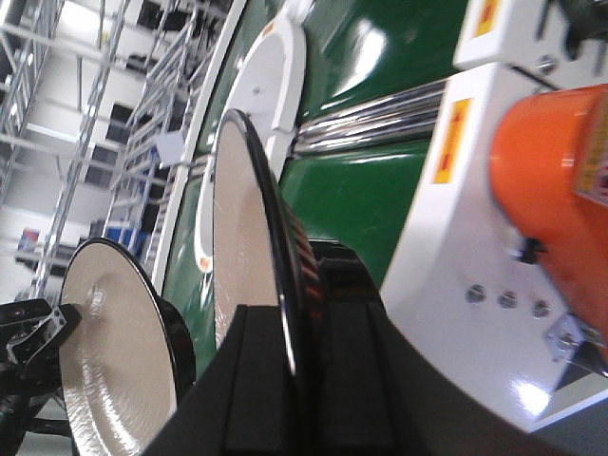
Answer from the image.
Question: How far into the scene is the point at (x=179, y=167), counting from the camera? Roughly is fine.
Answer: Its depth is about 74 inches.

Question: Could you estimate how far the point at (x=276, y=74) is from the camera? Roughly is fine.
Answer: It's roughly 54 inches from the lens.

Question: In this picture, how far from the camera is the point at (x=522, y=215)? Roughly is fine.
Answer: That's 17 inches.

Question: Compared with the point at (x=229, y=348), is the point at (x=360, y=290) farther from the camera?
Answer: Yes

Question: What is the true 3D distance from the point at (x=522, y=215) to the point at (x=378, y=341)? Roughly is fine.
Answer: I'd say 15 inches.

